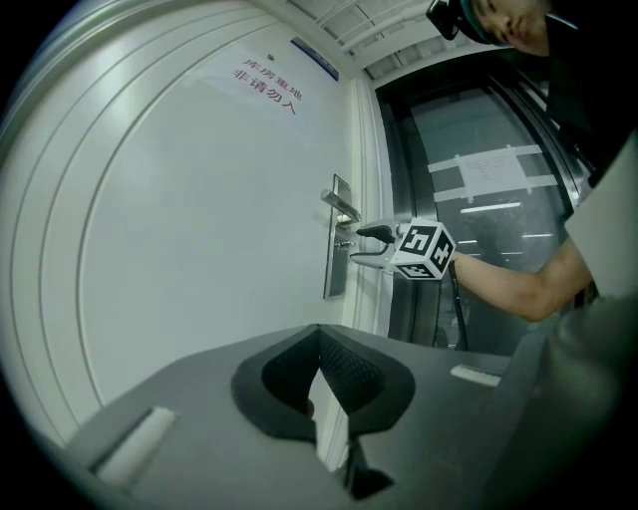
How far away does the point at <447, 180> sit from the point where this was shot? Approx. 587 mm.
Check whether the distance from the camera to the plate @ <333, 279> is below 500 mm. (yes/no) Yes.
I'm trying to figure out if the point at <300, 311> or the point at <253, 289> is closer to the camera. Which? The point at <253, 289>.
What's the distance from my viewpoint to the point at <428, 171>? Approx. 654 mm.
